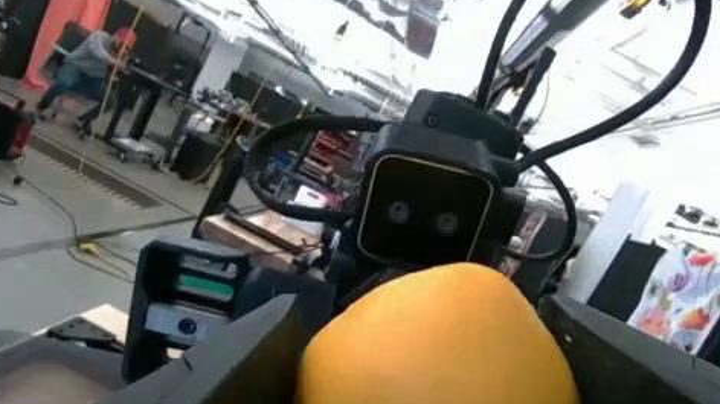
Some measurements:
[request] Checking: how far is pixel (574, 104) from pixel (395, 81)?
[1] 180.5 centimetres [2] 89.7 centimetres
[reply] [1] 180.5 centimetres
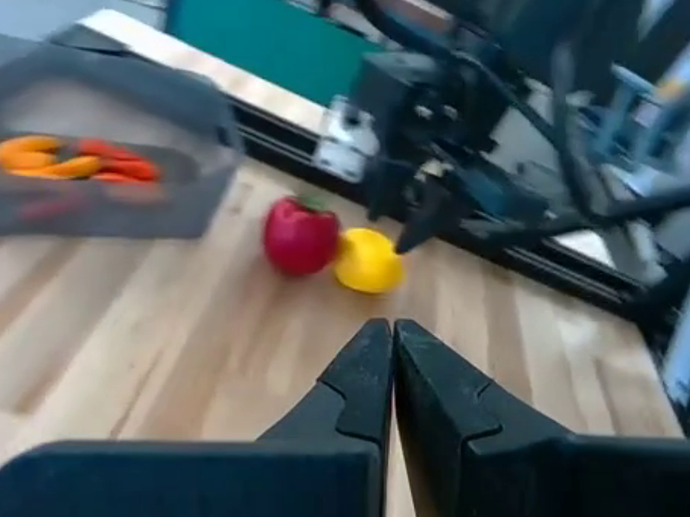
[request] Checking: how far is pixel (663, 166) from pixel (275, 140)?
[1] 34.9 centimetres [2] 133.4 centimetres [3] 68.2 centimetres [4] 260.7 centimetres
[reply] [4] 260.7 centimetres
